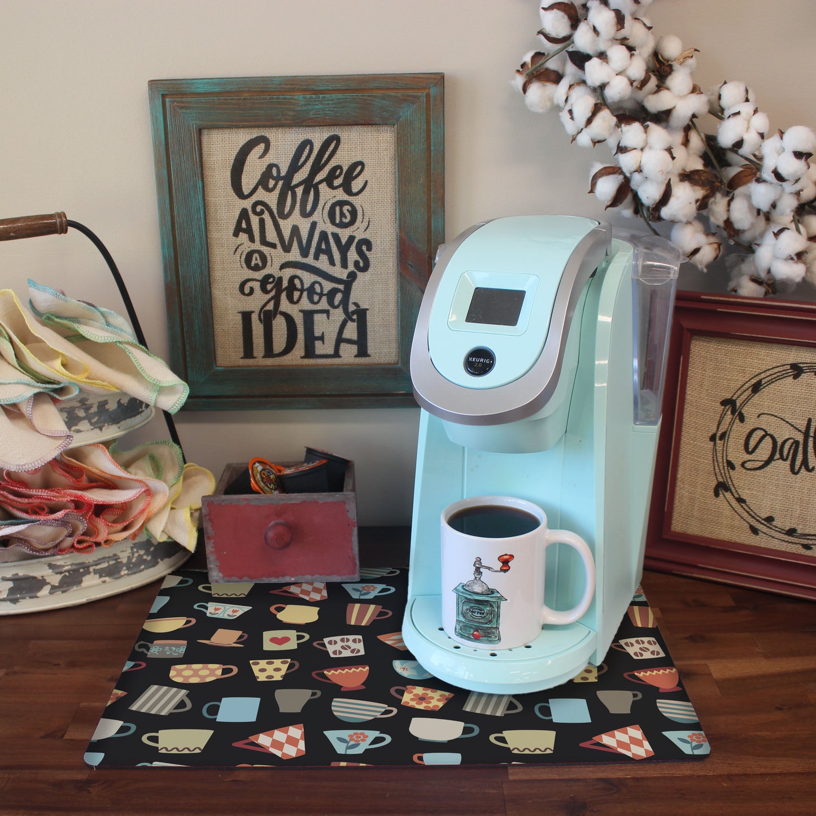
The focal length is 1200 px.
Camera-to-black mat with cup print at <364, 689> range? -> 84.5 centimetres
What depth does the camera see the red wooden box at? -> 96.1 centimetres
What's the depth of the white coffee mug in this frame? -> 82.2 centimetres
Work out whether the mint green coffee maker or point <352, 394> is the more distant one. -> point <352, 394>
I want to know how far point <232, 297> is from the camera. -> 104.0 centimetres
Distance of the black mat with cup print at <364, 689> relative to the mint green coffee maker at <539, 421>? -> 23.0 centimetres
